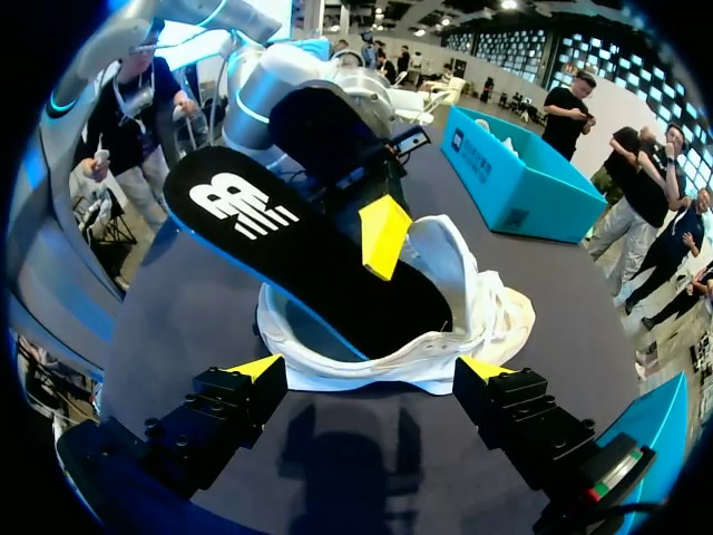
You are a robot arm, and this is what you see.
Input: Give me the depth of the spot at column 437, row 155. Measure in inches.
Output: Around 21.9 in.
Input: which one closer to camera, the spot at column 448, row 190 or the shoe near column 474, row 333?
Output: The shoe near column 474, row 333.
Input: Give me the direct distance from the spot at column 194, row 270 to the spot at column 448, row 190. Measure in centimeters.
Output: Estimated: 48.7 cm.
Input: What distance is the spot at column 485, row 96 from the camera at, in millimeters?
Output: Close to 4800 mm.
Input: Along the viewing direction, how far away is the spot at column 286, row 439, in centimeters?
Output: Approximately 17.4 cm.
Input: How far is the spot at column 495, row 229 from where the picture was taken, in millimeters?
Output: Roughly 376 mm.
